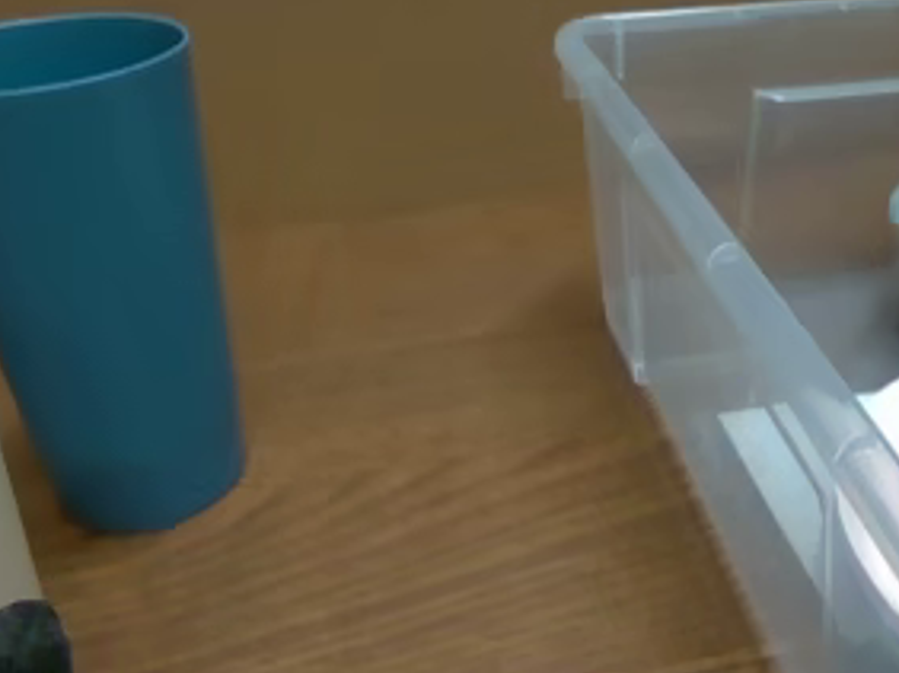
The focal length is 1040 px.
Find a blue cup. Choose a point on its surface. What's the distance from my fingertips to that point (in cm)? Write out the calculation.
Where the fingertips would meet: pixel (579, 656), depth ≈ 9.5 cm
Blue cup: pixel (43, 106), depth ≈ 29.0 cm
Forward = object depth - fingertip depth = 29.0 - 9.5 = 19.5 cm
Right of the fingertips ≈ -15.3 cm
Down from the fingertips ≈ -8.5 cm
Total distance = sqrt(forward^2 + right^2 + down^2) = sqrt(19.5^2 + (-15.3)^2 + (-8.5)^2) = 26.2 cm
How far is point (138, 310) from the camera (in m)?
0.33
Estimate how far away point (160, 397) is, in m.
0.35
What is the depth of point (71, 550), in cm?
36.3
